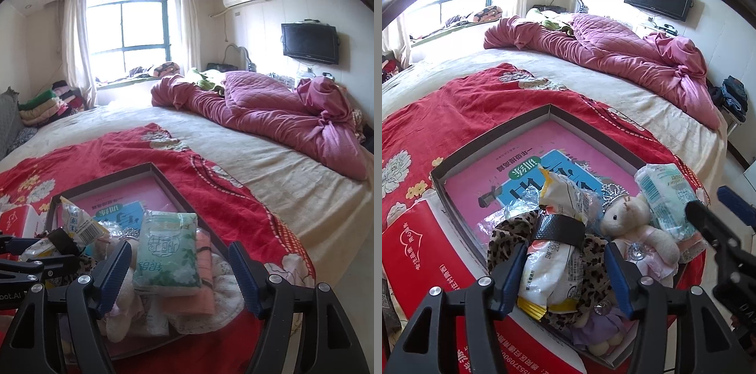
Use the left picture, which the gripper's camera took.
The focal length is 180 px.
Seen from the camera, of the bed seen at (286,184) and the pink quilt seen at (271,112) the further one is the pink quilt.
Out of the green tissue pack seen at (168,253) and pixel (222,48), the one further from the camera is pixel (222,48).
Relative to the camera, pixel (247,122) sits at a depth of 0.582 meters.
